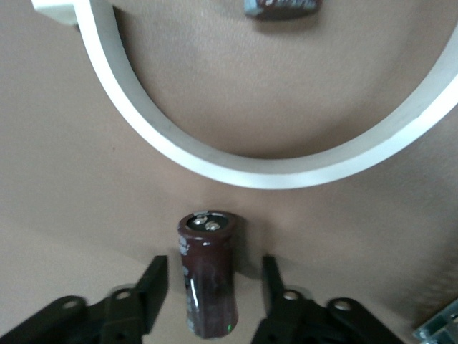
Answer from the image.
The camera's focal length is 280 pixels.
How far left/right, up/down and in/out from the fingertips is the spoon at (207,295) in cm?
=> The camera can't see the spoon from here.
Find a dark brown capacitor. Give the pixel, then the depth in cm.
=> (207,276), 13cm
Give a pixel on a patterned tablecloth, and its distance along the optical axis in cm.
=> I can't see the patterned tablecloth here.
